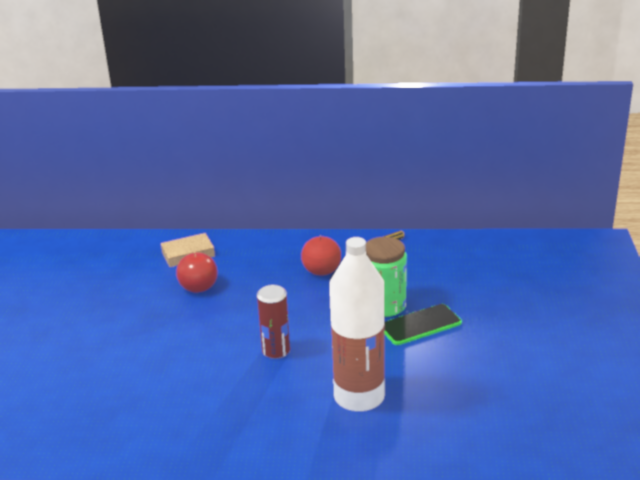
1. How much distance separates the camera from the box seen at (186,247) in m?
Approx. 2.03 metres
2. Let me know the depth of the jar seen at (390,270). Use m.
Approx. 1.76 metres
3. Roughly how far is the bottle seen at (357,330) from the box seen at (186,247) in the actual scene in m?
Approx. 0.65 metres
